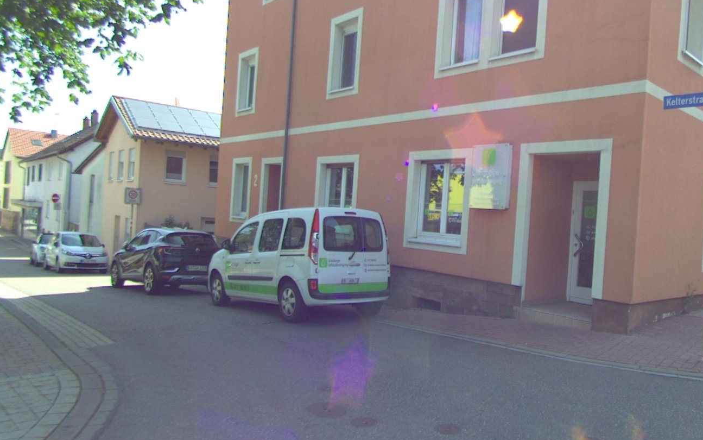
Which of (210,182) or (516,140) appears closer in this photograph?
(516,140)

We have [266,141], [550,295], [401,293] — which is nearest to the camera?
[550,295]

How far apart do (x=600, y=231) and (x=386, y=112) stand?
4.55m

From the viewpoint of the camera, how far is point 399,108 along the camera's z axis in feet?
31.6

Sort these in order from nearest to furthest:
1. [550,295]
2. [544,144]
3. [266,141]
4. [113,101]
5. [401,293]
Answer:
[544,144], [550,295], [401,293], [266,141], [113,101]

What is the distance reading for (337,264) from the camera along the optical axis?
8314 millimetres

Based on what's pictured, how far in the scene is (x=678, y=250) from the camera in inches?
295

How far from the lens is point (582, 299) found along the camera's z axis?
684 cm

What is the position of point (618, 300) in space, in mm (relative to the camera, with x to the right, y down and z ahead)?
(3325, 969, 6590)

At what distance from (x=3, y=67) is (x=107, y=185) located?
1786 centimetres

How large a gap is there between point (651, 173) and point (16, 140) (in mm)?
68700

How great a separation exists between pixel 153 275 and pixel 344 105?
5593 mm

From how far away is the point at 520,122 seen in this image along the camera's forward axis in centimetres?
765

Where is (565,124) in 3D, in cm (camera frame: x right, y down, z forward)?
(287, -124, 711)

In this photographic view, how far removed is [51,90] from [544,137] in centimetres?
811

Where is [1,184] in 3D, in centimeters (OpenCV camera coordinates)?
(-3891, -372, 6157)

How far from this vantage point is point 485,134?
8108mm

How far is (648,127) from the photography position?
274 inches

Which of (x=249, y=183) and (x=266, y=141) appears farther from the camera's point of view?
(x=249, y=183)

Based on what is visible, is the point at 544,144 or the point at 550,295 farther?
the point at 550,295

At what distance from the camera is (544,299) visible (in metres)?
8.63

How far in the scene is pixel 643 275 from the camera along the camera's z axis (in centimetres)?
701

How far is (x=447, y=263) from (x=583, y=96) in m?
3.18
